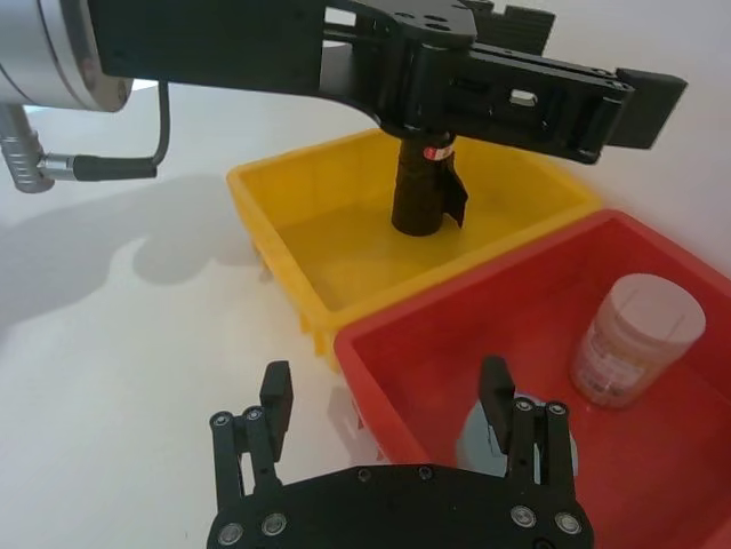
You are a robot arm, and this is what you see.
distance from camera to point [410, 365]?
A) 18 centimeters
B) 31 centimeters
B)
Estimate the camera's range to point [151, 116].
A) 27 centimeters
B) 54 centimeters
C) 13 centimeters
B)
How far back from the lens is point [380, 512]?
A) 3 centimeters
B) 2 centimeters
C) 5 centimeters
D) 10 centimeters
D)
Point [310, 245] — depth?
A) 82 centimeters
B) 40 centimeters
B)
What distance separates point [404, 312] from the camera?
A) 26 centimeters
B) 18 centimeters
A)
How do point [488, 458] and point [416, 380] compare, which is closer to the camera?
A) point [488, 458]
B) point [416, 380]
A)
